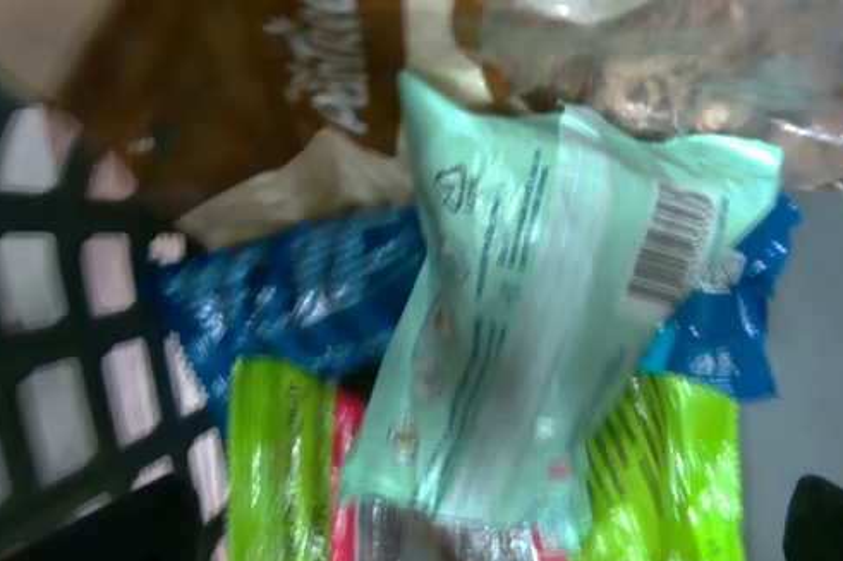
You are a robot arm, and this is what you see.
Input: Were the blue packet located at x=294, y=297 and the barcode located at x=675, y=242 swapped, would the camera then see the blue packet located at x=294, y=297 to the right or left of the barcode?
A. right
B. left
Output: A. right
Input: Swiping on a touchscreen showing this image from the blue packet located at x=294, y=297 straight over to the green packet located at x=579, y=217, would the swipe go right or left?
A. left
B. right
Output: B. right
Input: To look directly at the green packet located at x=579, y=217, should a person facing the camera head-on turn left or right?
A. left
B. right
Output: A. left
